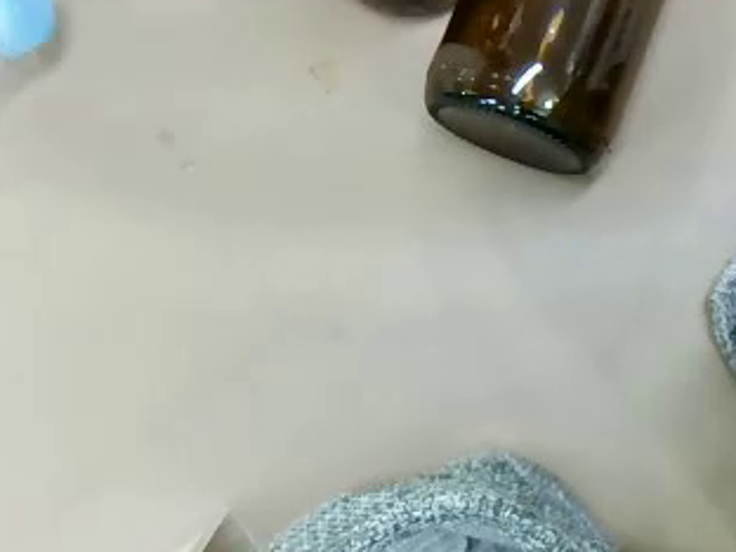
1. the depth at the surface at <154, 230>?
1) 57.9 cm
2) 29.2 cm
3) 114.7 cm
2
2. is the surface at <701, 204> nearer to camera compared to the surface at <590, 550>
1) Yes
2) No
2
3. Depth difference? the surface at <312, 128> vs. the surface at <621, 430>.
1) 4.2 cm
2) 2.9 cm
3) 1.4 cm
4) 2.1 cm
1
